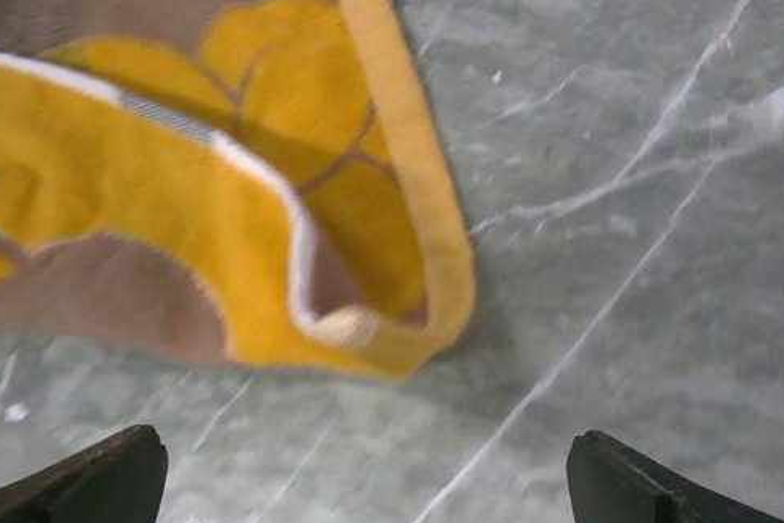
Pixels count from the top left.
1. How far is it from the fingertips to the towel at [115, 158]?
I'd put it at 6.4in.
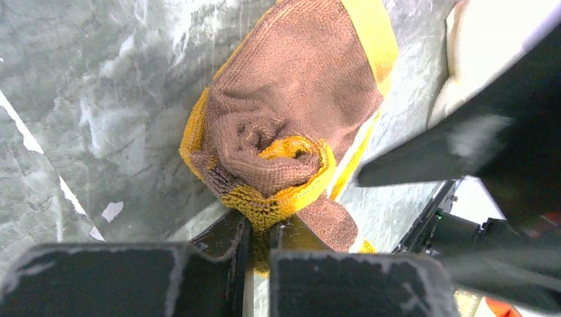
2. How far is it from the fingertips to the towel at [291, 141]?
I'd put it at 1.5in.
